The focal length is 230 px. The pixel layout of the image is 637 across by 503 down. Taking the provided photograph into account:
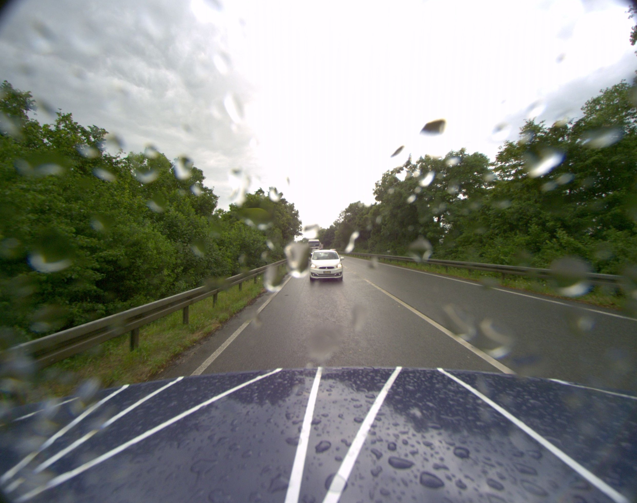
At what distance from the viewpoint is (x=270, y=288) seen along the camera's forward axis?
9.85 meters

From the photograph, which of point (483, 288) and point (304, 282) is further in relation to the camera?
point (304, 282)

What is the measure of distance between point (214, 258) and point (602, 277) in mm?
13023

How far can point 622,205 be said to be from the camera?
8.64 m

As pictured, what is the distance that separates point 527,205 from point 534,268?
3595 millimetres

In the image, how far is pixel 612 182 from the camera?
970 cm

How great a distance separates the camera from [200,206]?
577 inches

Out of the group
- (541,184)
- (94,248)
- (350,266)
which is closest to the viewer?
(94,248)

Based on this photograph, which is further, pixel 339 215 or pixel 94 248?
pixel 339 215

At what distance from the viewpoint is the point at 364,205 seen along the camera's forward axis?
5472cm

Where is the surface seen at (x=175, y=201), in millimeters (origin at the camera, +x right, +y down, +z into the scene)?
(-6795, -2372, 11146)

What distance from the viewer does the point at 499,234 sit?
13.6 m

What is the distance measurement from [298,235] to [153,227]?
59.3 meters

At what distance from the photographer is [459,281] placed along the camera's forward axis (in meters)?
10.7

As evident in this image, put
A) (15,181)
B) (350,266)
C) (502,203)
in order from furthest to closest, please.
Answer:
(350,266)
(502,203)
(15,181)

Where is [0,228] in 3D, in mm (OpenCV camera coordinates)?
(-4409, -313, 3268)

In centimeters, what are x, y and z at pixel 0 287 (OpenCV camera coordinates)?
(-483, 54, 358)

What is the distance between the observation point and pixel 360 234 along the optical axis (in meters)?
53.1

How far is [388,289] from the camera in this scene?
910 centimetres

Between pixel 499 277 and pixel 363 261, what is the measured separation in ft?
52.8

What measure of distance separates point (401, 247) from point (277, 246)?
13606 mm

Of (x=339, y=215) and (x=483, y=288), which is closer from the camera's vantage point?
(x=483, y=288)

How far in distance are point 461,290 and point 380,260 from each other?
20836mm
